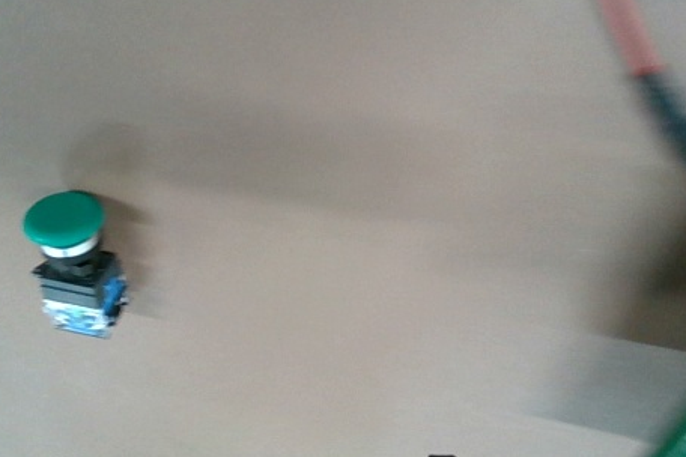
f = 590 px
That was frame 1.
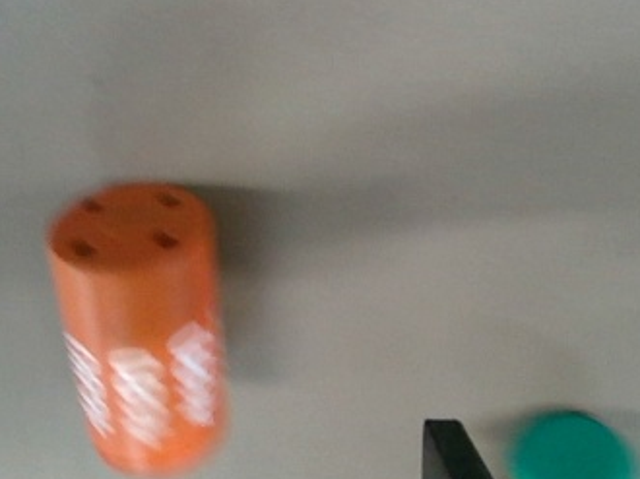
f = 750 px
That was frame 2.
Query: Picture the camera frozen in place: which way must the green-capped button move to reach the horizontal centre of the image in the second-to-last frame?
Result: right
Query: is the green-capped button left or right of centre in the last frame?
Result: right
